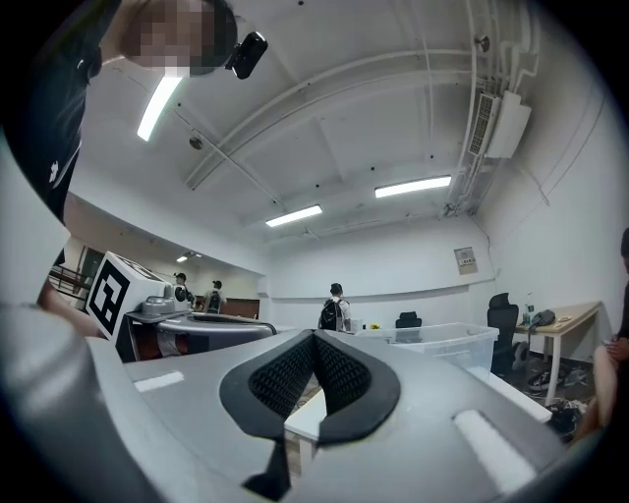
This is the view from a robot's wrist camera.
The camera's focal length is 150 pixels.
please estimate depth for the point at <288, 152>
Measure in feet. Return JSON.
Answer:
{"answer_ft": 7.0}
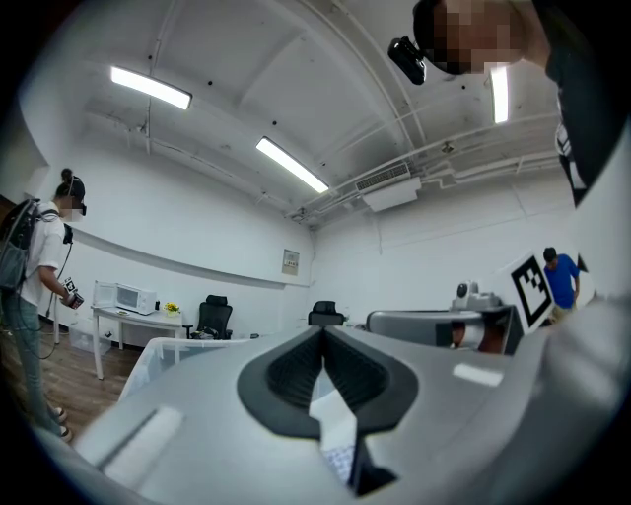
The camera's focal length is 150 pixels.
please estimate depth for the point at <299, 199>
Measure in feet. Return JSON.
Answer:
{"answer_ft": 10.5}
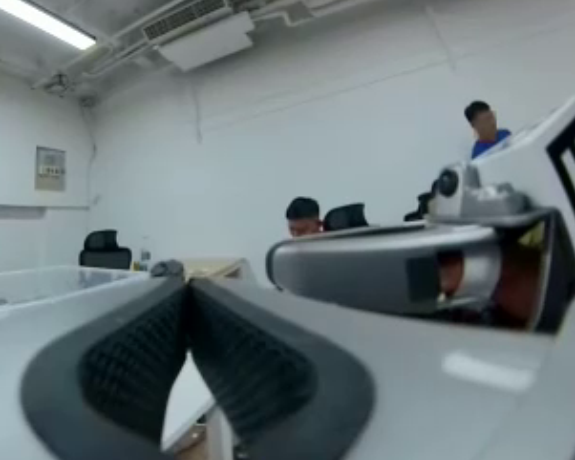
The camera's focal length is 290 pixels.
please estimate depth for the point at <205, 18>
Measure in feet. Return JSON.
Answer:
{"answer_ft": 6.5}
